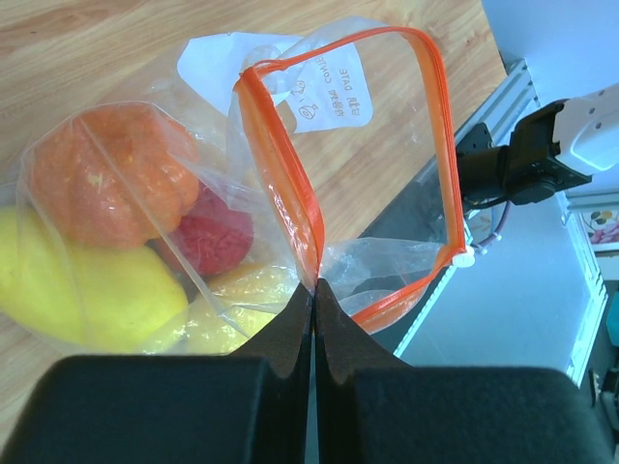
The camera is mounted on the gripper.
**Question:** Quick one: depth of the zip-top bag located at x=334, y=92?
1: 0.668 metres 2: 0.366 metres
**Answer:** 2: 0.366 metres

**Question:** I'd like the distance from the camera to the surface at x=119, y=321.
1: 0.214 metres 2: 0.098 metres 3: 0.021 metres 4: 0.045 metres
**Answer:** 1: 0.214 metres

**Question:** How far does the camera sit from the surface at x=378, y=19?
1: 0.207 metres 2: 0.855 metres 3: 1.738 metres 4: 0.420 metres
**Answer:** 4: 0.420 metres

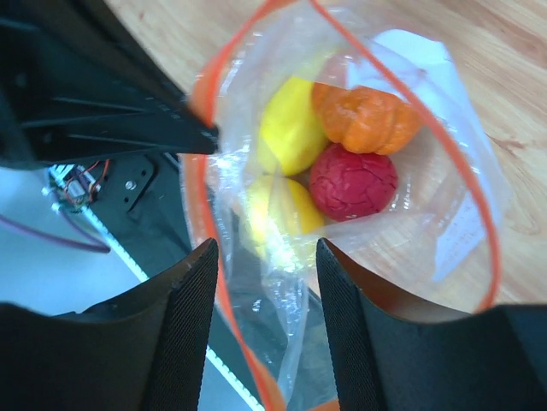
**Question:** Quick one: depth of the orange pepper located at x=367, y=116?
1: 0.132 metres 2: 0.225 metres 3: 0.078 metres 4: 0.382 metres
**Answer:** 2: 0.225 metres

**Question:** I'd like the distance from the camera to the small red fruit located at x=352, y=181.
1: 0.472 metres 2: 0.241 metres
**Answer:** 2: 0.241 metres

**Question:** How far does the camera sit from the surface at x=312, y=176?
1: 0.262 metres 2: 0.479 metres
**Answer:** 1: 0.262 metres

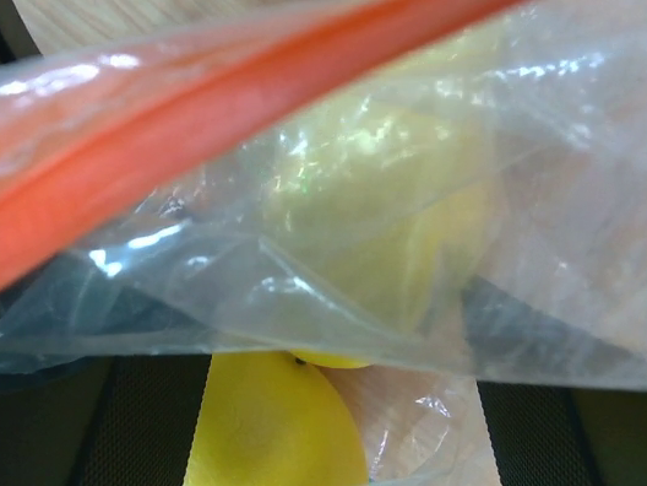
**Question:** Quick one: depth of the surface at x=69, y=9?
1: 0.832 metres 2: 0.091 metres 3: 0.191 metres 4: 0.398 metres
**Answer:** 3: 0.191 metres

**Question:** I'd like the distance from the camera to the surface at x=567, y=374.
1: 0.125 metres 2: 0.079 metres 3: 0.051 metres
**Answer:** 2: 0.079 metres

**Question:** How far does the camera sit from the surface at x=554, y=406?
1: 0.184 metres 2: 0.085 metres 3: 0.039 metres 4: 0.018 metres
**Answer:** 2: 0.085 metres

